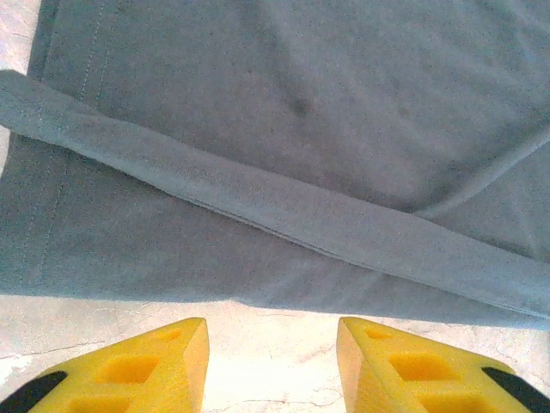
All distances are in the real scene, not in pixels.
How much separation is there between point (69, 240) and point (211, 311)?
0.07 meters

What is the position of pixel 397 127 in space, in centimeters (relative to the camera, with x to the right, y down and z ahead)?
(8.0, -5.0, 21.1)

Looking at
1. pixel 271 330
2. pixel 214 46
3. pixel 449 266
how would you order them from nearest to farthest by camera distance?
pixel 214 46 → pixel 271 330 → pixel 449 266

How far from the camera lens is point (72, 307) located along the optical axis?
0.15 m

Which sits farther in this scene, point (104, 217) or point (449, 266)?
point (449, 266)

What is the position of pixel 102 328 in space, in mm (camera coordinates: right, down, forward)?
(-78, 56, 156)

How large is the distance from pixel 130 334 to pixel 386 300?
15.1 cm

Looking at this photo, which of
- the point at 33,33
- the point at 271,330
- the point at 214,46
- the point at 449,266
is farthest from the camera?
the point at 449,266

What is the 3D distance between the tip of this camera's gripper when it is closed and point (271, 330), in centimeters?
10.0

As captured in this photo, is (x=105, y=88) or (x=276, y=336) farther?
(x=276, y=336)

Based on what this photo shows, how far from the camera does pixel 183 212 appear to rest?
16.6 centimetres

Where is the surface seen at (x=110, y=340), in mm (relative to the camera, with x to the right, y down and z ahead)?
(-75, 62, 157)

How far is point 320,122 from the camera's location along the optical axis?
7.51 inches

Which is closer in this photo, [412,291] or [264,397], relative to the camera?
[264,397]

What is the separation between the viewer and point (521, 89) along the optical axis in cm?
25.2

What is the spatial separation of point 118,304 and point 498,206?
0.26m

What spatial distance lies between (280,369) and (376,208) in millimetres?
107

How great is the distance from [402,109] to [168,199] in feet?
0.50

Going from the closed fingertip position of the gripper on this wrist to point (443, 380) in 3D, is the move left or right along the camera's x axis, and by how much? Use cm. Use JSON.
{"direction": "right", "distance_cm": 3.0}

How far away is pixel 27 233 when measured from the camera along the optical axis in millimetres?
142

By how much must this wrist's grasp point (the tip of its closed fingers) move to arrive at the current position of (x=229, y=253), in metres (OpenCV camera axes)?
(-0.022, -0.012, 0.082)

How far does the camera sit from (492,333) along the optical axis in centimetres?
25.7

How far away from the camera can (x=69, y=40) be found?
144 mm

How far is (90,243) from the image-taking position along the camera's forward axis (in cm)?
15.2

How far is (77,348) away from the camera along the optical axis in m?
0.15

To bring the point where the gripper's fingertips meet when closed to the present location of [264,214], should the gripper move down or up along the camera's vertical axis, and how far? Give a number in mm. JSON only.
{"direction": "up", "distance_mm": 32}

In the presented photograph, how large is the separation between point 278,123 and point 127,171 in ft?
0.26
